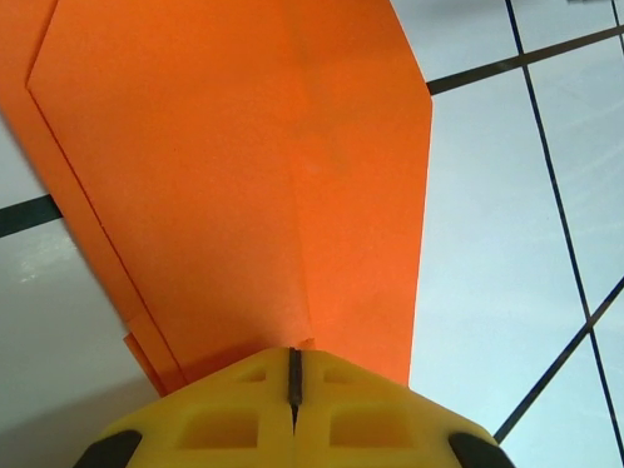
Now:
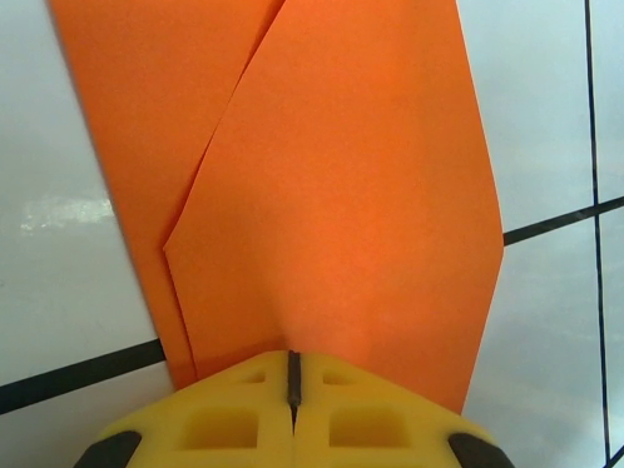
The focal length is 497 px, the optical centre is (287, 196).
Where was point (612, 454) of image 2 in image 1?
[591, 311]
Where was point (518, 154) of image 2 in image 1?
[413, 1]
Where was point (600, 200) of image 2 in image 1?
[526, 50]
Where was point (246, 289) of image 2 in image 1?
[82, 155]
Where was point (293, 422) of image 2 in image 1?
on the gripper
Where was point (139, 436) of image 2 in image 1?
on the gripper
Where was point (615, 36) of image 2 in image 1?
out of view
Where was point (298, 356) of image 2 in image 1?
on the gripper
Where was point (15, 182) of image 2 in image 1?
out of view
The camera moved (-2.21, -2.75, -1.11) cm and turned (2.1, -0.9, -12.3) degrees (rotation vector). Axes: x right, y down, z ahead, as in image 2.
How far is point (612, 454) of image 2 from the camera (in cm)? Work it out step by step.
Same point in image 1: (591, 311)
Lens distortion: small
With the camera's turn undone = (591, 311) rotated by (-2.1, 0.9, 12.3) degrees = (571, 396)
Parallax in y = 396 - 454 = -58 px
Pixels from centre = 396 - 196 = 200 px
Depth = (focal length * move down - pixels from centre * move ahead) / parallax = (497 * (-2.75) - 200 * (-1.11)) / (-58) = (-1366.75 - (-222)) / (-58) = -1144.75 / (-58) = 19.7 cm
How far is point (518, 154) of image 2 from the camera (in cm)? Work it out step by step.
Same point in image 1: (413, 1)
Lens distortion: small
With the camera's turn undone = (413, 1) rotated by (-2.1, 0.9, 12.3) degrees = (456, 52)
Parallax in y = 52 - 154 = -102 px
Pixels from centre = 52 - 196 = -144 px
Depth = (focal length * move down - pixels from centre * move ahead) / parallax = (497 * (-2.75) - (-144) * (-1.11)) / (-102) = (-1366.75 - 159.84) / (-102) = -1526.59 / (-102) = 15.0 cm
